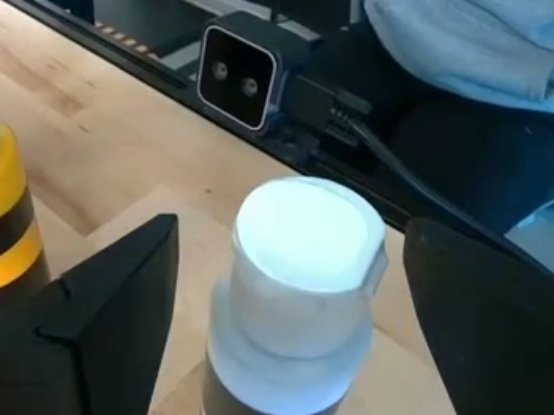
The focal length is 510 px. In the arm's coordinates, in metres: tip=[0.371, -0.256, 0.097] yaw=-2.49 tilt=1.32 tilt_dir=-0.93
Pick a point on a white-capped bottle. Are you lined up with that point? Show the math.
White-capped bottle: at (291, 299)
Going straight down, the gripper lands at: (296, 249)
Gap right in the image ≈ -0.004 m
Gap up in the image ≈ -0.023 m
Image right, in the arm's axes = (cos(yaw), sin(yaw)) = (cos(-2.49), sin(-2.49)) = (-0.795, -0.606)
Image up, in the arm's axes = (-sin(yaw), cos(yaw)) = (0.606, -0.795)
Move = gap right × image right + gap up × image up = -0.004 × (-0.795, -0.606) + (-0.023) × (0.606, -0.795) = (-0.011, 0.021) m
Goal = tip + move = (0.371, -0.256) + (-0.011, 0.021) = (0.360, -0.235) m
Length of the move = √((-0.011)² + 0.021²) = 0.024 m
Lined up (within 0.02 m)? 0.024 ≥ 0.02, so no
